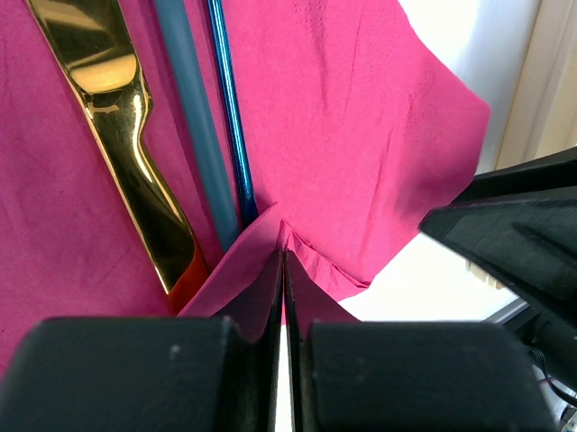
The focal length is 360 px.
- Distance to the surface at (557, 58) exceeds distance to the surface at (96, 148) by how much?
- 7.8 centimeters.
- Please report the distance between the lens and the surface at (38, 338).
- 3.3 centimeters.
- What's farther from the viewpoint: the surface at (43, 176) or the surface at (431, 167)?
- The surface at (431, 167).
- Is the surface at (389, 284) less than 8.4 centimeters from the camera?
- No.
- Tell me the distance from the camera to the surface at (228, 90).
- 11.1 centimeters.
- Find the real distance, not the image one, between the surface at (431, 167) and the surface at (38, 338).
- 16.8 centimeters.
